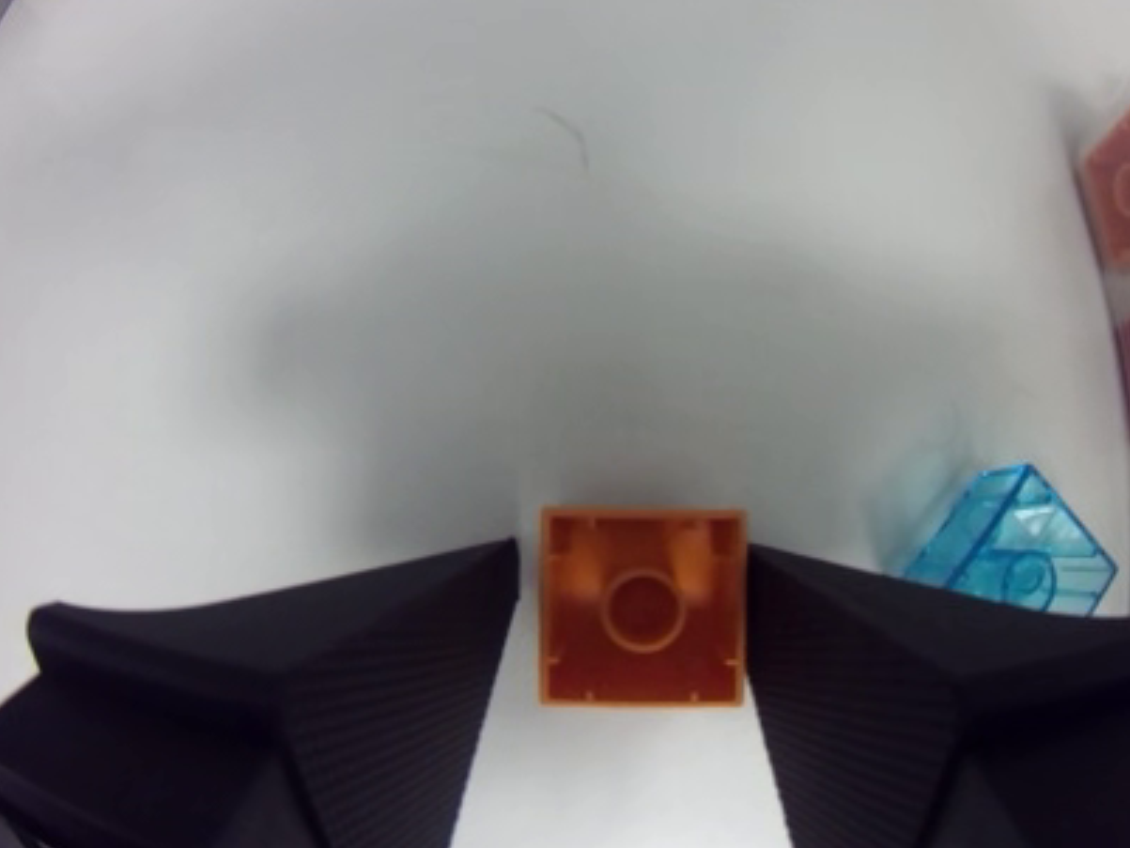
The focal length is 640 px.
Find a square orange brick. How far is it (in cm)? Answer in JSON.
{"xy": [643, 629], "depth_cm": 11.0}
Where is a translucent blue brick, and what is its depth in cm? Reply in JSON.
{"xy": [1013, 539], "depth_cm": 9.8}
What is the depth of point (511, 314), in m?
0.126
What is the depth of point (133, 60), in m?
0.145
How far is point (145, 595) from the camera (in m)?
0.112
